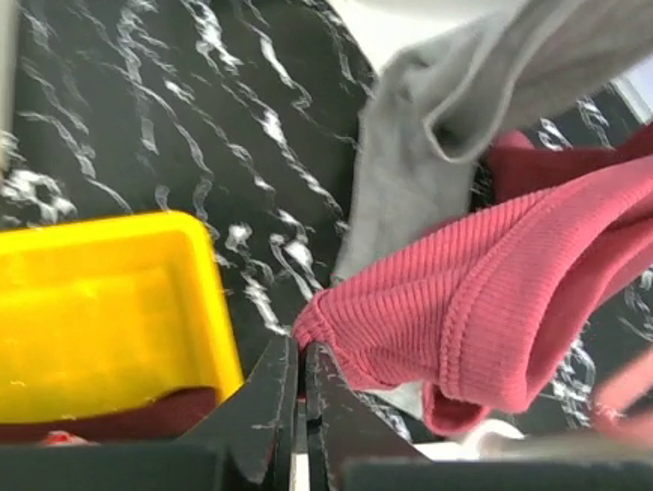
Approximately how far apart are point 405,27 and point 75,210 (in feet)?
1.10

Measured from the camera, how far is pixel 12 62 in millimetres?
432

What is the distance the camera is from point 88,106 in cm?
43.9

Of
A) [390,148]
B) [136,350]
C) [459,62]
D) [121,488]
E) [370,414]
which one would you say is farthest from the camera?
[390,148]

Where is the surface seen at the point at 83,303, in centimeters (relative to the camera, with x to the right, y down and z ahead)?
(-16.0, 3.8, 38.1)

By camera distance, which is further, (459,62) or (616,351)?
(616,351)

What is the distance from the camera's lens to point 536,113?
1.463 feet

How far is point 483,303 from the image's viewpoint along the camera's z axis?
0.14 meters

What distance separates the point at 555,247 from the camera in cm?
15.0

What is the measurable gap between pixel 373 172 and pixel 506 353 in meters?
0.35

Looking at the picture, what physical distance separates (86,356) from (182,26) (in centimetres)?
28.3

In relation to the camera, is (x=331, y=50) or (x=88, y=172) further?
(x=331, y=50)

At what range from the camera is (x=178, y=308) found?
0.40 m

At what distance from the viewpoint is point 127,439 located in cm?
27.8

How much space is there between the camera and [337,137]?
50.1 cm

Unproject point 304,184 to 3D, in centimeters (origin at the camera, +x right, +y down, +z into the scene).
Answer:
(-1.8, -4.8, 47.4)

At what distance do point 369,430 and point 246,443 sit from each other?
1.9 centimetres

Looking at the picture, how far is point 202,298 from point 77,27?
0.852 ft

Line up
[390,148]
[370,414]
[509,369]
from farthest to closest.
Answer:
[390,148]
[509,369]
[370,414]

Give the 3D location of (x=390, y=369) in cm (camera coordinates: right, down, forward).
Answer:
(1.7, 3.3, 15.5)

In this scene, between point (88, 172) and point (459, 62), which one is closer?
point (459, 62)

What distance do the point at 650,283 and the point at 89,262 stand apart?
496 millimetres

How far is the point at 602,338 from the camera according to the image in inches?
20.27
